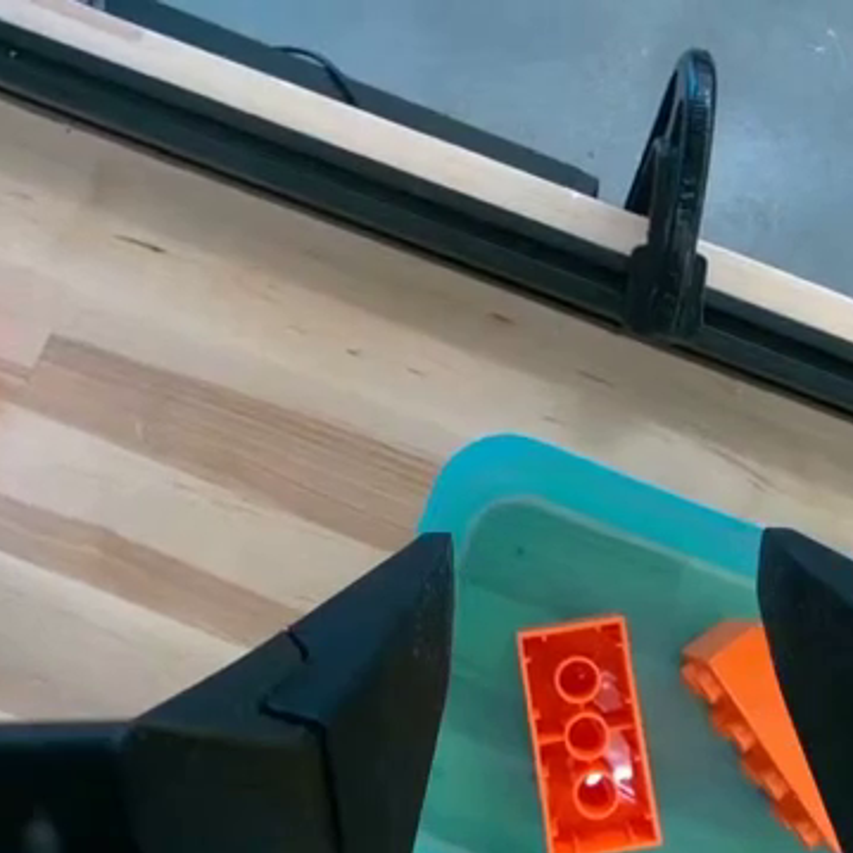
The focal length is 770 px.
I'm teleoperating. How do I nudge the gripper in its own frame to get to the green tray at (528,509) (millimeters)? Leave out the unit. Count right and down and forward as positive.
-15, 60, 135
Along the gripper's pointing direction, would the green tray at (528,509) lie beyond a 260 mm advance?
Nope
